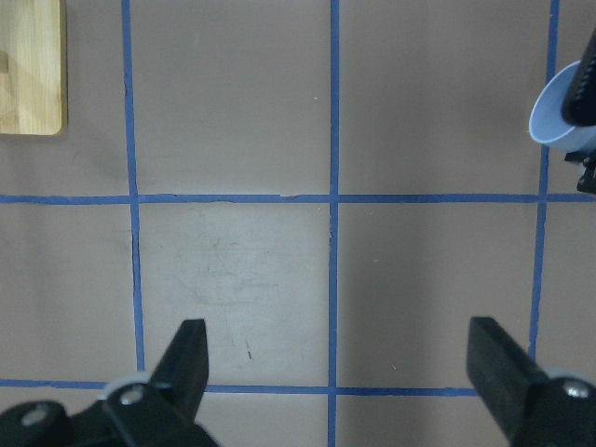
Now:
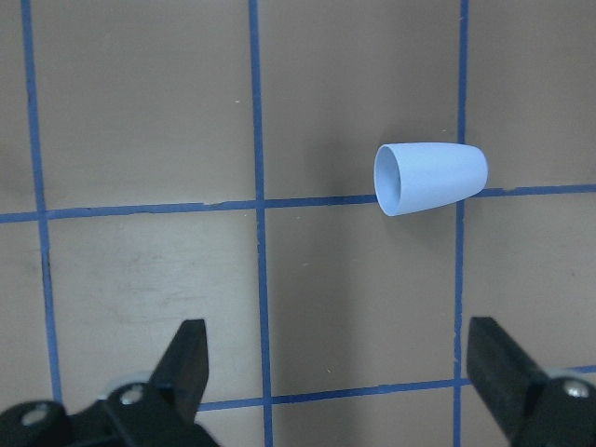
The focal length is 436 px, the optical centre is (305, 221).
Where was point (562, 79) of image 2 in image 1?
out of view
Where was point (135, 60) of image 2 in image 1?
[224, 57]
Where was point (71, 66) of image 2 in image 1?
[166, 63]
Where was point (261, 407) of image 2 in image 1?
[325, 396]
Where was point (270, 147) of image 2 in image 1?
[347, 143]
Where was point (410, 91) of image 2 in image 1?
[494, 89]
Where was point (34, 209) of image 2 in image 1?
[128, 193]
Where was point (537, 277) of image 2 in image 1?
out of view
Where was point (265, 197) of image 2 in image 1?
[339, 192]
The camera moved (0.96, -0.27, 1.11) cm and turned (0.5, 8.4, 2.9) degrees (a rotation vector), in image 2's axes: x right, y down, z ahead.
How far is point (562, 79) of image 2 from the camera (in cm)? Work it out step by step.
Match in image 1: out of view, so can't triangulate
Depth by eye: about 52.6 cm
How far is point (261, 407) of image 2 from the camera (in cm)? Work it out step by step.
Match in image 1: (325, 396)
Lens distortion: small
Without the rotation = (325, 396) rotated by (-0.5, -8.4, -2.9) degrees = (270, 401)
Shift in x = 270 - 261 = 9 px, too small to triangulate
Depth by eye: about 52.8 cm
